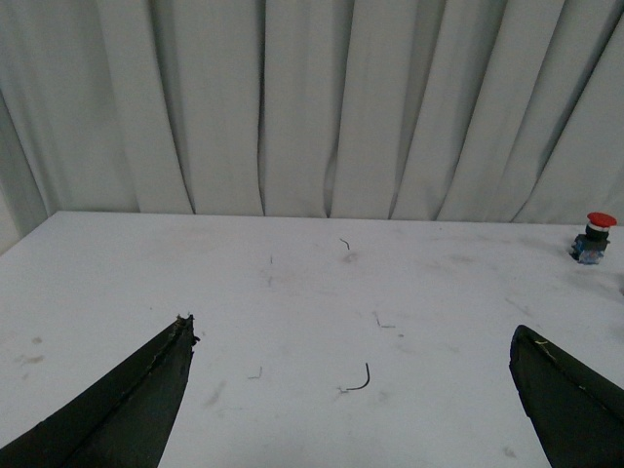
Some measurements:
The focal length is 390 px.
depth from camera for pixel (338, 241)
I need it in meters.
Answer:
0.632 meters
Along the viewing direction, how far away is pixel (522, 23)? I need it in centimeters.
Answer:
49.7 centimeters
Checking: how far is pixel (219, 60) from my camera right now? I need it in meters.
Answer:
0.527 meters
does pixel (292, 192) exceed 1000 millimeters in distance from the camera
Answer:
no
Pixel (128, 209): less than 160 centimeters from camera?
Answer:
yes
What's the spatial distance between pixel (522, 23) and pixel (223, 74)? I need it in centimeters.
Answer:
39.9 centimeters
